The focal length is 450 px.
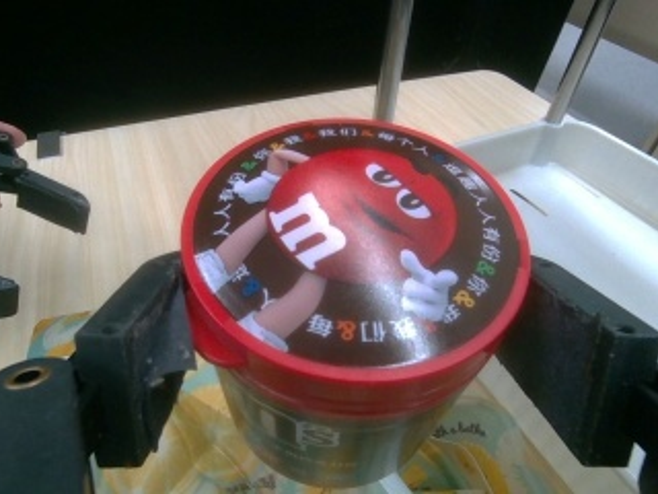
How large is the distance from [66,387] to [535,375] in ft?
0.266

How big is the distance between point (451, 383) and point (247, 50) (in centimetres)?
83.5

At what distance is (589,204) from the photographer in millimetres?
339

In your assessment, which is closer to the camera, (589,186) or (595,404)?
(595,404)

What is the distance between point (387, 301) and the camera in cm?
7.6

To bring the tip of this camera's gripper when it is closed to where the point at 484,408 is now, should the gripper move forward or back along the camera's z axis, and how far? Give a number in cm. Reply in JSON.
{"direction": "forward", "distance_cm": 10.3}

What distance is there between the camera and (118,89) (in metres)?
0.752

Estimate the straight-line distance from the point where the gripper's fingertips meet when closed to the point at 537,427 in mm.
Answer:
141

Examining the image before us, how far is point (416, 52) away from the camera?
1180 mm

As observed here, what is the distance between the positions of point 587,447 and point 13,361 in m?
0.300

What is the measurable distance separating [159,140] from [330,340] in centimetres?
42.1

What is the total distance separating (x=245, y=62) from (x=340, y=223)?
0.818 metres

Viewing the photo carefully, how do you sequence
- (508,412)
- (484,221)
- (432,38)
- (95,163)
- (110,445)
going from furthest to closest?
1. (432,38)
2. (95,163)
3. (508,412)
4. (484,221)
5. (110,445)

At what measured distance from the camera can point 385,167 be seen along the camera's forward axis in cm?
9.7

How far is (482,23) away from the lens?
1.198 m

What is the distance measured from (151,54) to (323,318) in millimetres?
804

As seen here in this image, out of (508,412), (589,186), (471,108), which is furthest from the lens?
(471,108)

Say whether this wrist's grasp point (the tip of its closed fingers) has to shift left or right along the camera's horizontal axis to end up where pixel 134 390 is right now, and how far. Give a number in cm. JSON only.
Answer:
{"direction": "left", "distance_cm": 3.2}

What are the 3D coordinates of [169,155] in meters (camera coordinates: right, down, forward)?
(-0.154, -0.088, 0.421)

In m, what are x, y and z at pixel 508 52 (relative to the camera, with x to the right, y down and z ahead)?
(0.519, -0.564, 1.321)

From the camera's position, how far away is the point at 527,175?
0.361m

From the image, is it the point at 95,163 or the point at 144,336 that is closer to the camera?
the point at 144,336

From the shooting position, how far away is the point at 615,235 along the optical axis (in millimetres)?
318

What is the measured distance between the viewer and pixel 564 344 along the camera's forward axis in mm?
80

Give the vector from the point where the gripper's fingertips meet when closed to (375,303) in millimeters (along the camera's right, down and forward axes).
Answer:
(5, 1, -37)

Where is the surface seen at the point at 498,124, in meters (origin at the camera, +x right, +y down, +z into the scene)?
(0.186, -0.135, 0.501)

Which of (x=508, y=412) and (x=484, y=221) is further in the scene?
(x=508, y=412)
